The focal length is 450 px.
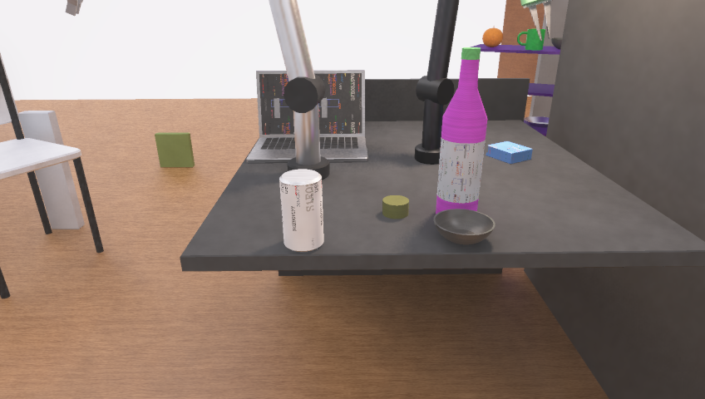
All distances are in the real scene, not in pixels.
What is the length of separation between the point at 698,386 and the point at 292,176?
3.006 ft

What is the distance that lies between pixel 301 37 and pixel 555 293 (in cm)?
119.8

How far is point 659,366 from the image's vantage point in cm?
103.0

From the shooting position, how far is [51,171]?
81.46 inches

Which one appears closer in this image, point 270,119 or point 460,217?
point 460,217

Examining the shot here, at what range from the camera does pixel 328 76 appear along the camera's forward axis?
51.03 inches

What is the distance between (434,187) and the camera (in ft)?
3.255

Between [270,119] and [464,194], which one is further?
[270,119]

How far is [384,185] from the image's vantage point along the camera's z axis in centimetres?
100.3

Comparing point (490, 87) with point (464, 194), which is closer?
point (464, 194)

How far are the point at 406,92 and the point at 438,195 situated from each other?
770mm

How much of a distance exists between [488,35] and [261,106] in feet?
3.638

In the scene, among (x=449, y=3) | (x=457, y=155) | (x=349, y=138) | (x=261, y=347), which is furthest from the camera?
(x=261, y=347)

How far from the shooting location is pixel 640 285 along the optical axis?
109.5 centimetres

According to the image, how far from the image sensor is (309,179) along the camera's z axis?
696mm

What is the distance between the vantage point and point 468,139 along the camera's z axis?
767 millimetres

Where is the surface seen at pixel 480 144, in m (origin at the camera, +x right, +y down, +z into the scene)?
(0.220, -0.095, 0.780)

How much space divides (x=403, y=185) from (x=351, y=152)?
240 mm

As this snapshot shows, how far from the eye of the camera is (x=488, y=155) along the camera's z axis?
1192 mm

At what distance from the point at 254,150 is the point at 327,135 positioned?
233 millimetres

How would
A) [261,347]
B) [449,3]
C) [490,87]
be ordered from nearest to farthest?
1. [449,3]
2. [261,347]
3. [490,87]

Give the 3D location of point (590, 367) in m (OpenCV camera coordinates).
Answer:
(0.695, 0.491, 1.326)

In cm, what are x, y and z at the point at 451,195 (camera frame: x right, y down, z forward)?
(17.6, -0.7, 81.3)
